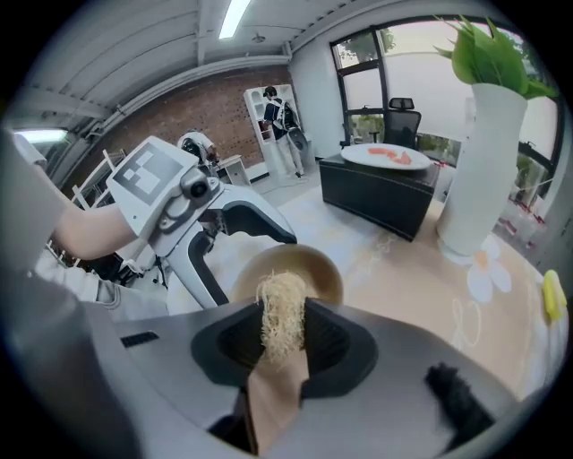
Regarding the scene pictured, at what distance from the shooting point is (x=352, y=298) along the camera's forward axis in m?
0.15

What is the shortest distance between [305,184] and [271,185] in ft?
2.52

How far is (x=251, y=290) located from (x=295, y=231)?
146 mm

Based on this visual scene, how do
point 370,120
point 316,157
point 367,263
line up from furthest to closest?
point 316,157, point 370,120, point 367,263

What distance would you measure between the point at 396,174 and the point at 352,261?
0.14 metres

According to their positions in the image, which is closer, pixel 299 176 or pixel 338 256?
pixel 338 256

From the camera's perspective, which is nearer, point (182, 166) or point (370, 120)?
point (182, 166)

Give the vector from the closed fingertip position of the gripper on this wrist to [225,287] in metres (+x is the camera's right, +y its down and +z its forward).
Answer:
(-0.100, 0.042, 0.099)

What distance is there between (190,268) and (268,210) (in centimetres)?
10.7

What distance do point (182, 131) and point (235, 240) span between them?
128.29 inches

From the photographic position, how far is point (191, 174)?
4.40 inches

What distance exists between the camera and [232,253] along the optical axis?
260 mm

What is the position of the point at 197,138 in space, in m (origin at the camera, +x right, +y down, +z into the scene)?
(-1.366, -1.389, 1.556)

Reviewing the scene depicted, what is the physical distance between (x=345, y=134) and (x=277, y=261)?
3367 mm

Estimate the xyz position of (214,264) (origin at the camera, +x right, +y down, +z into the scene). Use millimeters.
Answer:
(-149, 68, 248)

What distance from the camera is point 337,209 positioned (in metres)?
0.28

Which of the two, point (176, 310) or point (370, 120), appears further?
point (370, 120)

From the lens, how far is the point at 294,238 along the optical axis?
0.538 ft

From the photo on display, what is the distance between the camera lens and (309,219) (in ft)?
0.93

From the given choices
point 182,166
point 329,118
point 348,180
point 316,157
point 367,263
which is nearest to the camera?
point 182,166

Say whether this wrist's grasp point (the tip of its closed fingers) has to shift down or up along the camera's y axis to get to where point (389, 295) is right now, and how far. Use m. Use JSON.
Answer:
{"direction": "down", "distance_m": 0.028}

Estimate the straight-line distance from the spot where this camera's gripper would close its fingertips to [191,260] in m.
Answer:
0.09

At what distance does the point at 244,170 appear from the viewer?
8.333ft

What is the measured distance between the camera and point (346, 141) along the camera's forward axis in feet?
8.15

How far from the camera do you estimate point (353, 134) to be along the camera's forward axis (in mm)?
2415

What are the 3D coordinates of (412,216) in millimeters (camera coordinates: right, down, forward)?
(177, -21, 152)

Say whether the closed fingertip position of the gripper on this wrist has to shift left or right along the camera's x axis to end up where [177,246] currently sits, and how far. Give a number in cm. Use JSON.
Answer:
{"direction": "left", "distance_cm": 10.5}
